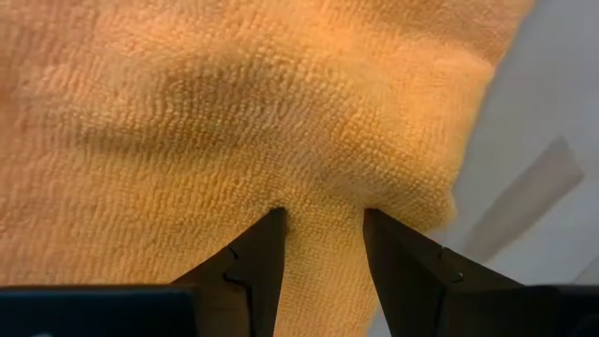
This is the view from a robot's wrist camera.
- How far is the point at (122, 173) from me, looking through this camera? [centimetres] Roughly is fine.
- Around 10 cm.
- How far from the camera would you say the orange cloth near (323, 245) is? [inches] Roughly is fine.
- Around 4 in.
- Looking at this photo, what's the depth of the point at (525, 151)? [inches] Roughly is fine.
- Around 5 in.
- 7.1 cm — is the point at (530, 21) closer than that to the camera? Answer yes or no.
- No.
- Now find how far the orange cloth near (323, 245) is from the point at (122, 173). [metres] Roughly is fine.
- Around 0.07 m.
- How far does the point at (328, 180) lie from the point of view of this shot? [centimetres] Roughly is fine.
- Around 11 cm.
